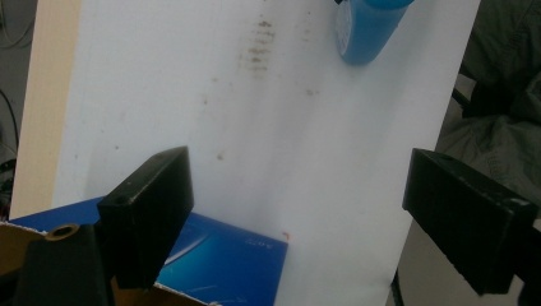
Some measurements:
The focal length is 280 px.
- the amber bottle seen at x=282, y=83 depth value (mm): no amber bottle in view
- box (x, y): x=217, y=262
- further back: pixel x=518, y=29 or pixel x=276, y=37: pixel x=518, y=29
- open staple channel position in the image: not in this picture
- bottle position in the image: x=370, y=29
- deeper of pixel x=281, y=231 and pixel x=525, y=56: pixel x=525, y=56
